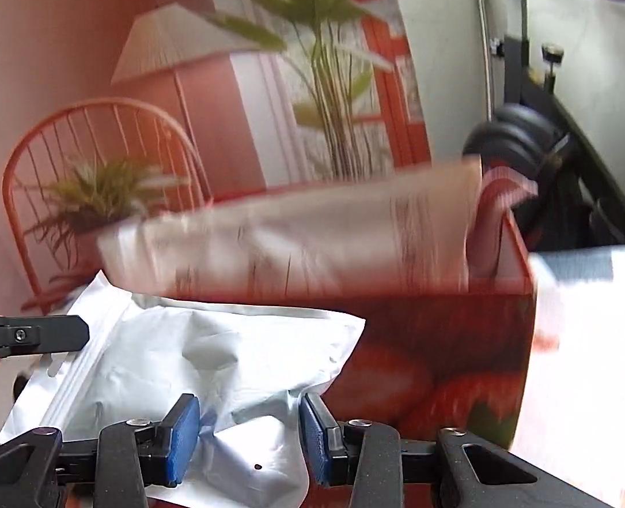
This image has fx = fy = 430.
**Question:** Checking: how far is the open red strawberry-printed box at <454, 361> from my camera right now?
(A) 23.8 cm
(B) 49.2 cm
**Answer:** A

**Question:** Would you say the white soft plastic pouch at <207, 356> lies more than 8 cm from where the camera is?
(A) No
(B) Yes
**Answer:** B

**Question:** camera to the spot at pixel <371, 225> distance pls
(A) 49.5 cm
(B) 27.2 cm
(C) 14.9 cm
**Answer:** B

**Question:** Need depth of the spot at pixel <499, 400> from the camera.
(A) 24.2 cm
(B) 36.5 cm
**Answer:** A

**Question:** Tell me if the spot at pixel <527, 115> is beyond 180 cm from the camera.
(A) Yes
(B) No
**Answer:** B

**Question:** Distance between the white soft plastic pouch at <207, 356> and the open red strawberry-printed box at <454, 361> please
(A) 29.9 cm
(B) 21.2 cm
(C) 42.2 cm
(D) 15.0 cm
**Answer:** D

